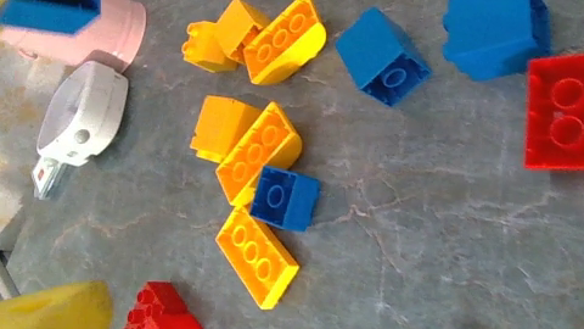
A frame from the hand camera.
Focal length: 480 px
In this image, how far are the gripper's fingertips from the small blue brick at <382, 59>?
The gap is 16.8 centimeters.
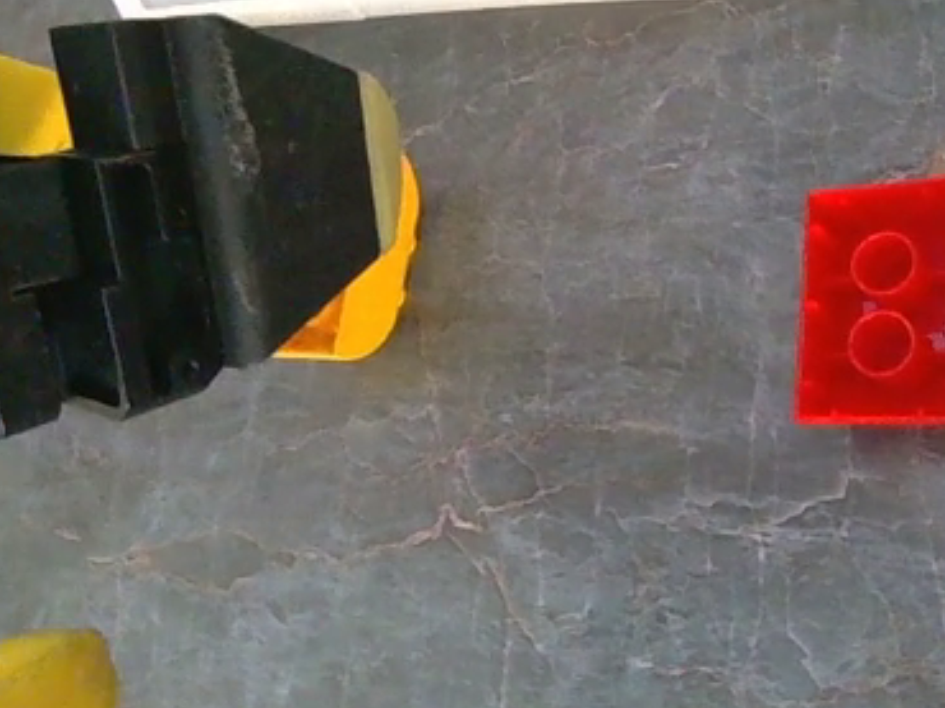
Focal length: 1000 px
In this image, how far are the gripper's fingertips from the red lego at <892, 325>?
The gap is 11.4 centimeters.
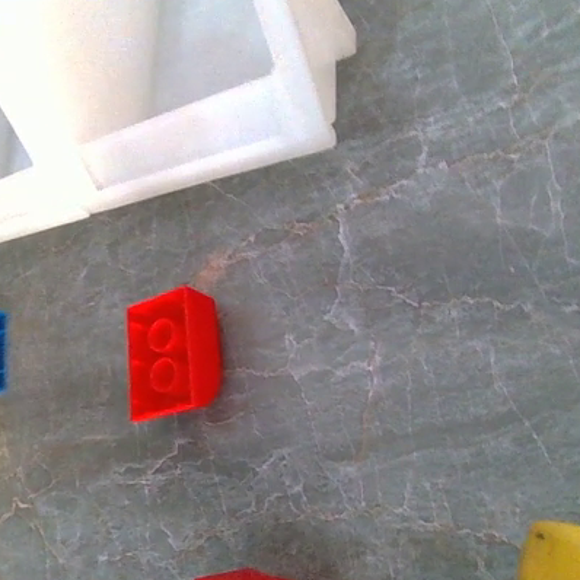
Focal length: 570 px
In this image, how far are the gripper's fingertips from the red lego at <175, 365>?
The gap is 12.6 centimeters.
